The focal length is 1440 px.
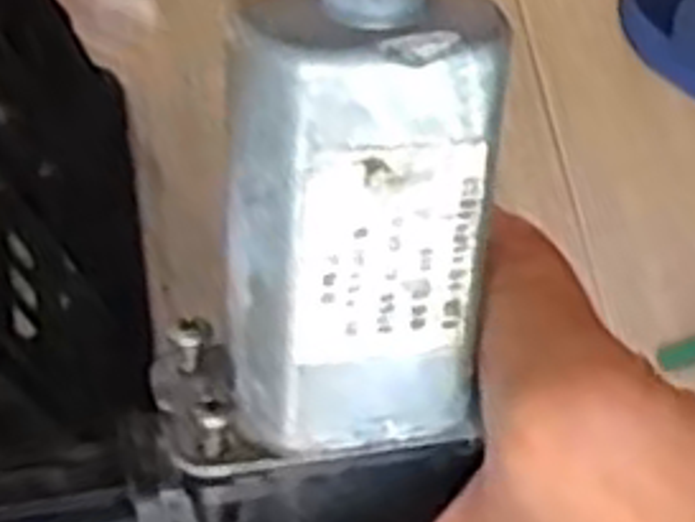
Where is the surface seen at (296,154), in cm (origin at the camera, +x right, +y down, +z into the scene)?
(-0.6, -1.4, 19.0)

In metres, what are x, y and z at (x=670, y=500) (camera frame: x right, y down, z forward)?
(0.045, 0.033, 0.196)

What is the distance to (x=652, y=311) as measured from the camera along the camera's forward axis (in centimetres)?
73.2

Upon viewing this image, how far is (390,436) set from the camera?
21.8cm

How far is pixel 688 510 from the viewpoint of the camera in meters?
0.195

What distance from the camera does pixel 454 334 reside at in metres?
0.211

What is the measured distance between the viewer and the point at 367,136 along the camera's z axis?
18.9 centimetres

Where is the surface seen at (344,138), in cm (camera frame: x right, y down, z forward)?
(0.0, -1.6, 18.9)

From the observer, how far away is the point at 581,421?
0.200 m

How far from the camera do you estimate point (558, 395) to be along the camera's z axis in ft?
0.665

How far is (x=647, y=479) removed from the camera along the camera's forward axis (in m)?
0.197

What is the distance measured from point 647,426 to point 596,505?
13 millimetres

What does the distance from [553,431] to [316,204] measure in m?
0.046

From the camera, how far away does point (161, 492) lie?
0.219 meters
